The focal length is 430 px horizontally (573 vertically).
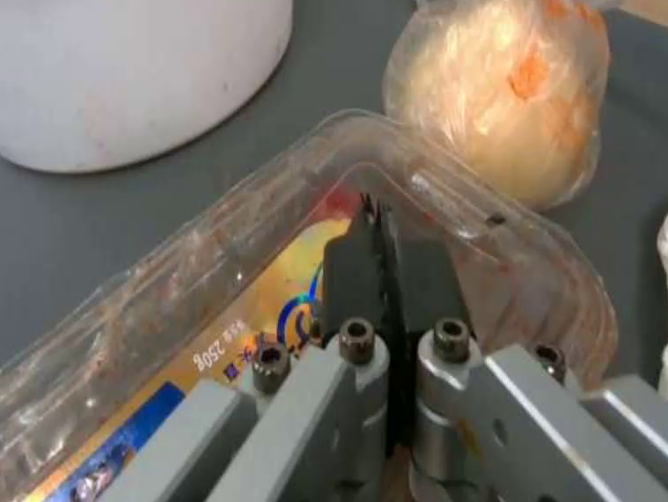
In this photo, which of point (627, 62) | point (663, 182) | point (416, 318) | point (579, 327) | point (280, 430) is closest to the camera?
point (280, 430)

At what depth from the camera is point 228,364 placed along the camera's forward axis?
0.15 meters

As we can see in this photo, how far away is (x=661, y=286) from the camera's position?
6.12 inches

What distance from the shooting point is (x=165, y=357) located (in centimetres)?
15.6

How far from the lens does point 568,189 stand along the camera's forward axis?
6.68 inches

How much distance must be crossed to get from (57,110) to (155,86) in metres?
0.04

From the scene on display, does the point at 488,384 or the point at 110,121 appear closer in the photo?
the point at 488,384

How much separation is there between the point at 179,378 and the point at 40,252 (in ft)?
0.30

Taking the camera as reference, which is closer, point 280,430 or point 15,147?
point 280,430

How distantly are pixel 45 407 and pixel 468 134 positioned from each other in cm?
16.6

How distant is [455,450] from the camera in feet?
0.30

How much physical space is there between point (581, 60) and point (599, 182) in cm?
5.0

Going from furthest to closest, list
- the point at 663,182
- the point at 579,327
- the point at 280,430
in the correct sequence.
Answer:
the point at 663,182, the point at 579,327, the point at 280,430

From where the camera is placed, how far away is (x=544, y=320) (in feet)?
0.50

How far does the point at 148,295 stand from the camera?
0.17 metres

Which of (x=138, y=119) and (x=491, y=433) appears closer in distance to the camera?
(x=491, y=433)

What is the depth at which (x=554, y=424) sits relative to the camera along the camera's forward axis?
6.7 cm

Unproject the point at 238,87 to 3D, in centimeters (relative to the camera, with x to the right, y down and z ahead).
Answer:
(-5.1, -6.6, 22.8)

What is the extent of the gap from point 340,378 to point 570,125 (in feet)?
0.41

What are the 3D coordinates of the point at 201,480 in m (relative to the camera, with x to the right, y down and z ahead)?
(-0.021, 0.027, 0.068)

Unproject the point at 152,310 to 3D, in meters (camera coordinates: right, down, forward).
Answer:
(-0.069, 0.017, 0.166)

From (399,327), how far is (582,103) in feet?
0.35

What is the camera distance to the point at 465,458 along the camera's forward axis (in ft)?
0.30
